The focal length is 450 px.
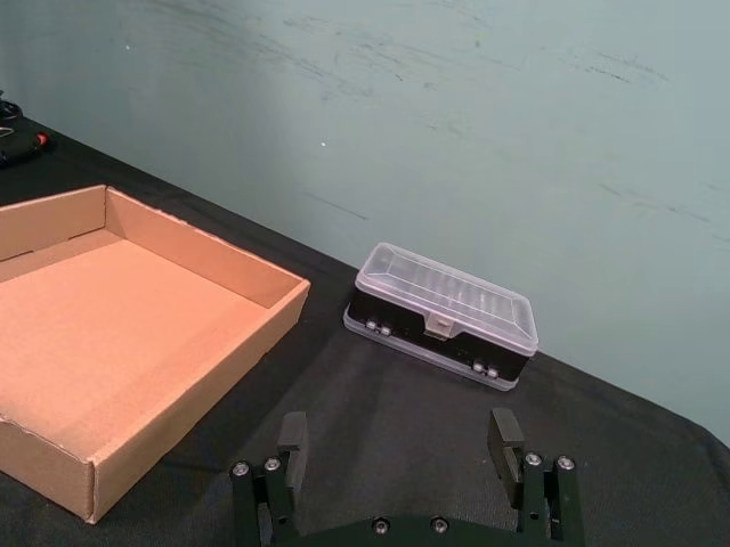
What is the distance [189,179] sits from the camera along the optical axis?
2.762ft

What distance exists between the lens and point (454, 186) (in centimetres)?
67.9

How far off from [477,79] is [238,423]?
55.1 centimetres

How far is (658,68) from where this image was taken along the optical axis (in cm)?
54.3

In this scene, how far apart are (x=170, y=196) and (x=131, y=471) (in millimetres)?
348

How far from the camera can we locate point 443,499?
267mm

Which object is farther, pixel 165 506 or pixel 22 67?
pixel 22 67

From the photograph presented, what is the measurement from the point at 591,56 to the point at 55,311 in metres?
0.634

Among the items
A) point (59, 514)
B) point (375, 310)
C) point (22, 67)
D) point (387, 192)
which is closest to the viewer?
point (59, 514)

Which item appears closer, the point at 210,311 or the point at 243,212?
the point at 210,311

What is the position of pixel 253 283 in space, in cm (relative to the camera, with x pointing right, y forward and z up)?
(-8.9, 36.5, -0.7)

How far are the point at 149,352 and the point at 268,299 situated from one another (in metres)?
0.103

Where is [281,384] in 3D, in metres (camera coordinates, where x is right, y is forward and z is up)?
(-0.056, 0.303, -0.074)

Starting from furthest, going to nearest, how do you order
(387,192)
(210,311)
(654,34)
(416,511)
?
1. (387,192)
2. (654,34)
3. (210,311)
4. (416,511)

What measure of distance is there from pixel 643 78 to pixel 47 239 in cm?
66.3

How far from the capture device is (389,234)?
0.744m

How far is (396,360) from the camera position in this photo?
14.42 inches

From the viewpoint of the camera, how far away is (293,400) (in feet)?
0.965

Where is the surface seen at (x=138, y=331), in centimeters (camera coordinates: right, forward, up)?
(-15.2, 30.0, -3.8)

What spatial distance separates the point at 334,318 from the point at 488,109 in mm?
409

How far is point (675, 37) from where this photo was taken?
0.527 meters

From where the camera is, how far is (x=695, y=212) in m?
0.583

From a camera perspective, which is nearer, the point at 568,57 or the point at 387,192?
the point at 568,57
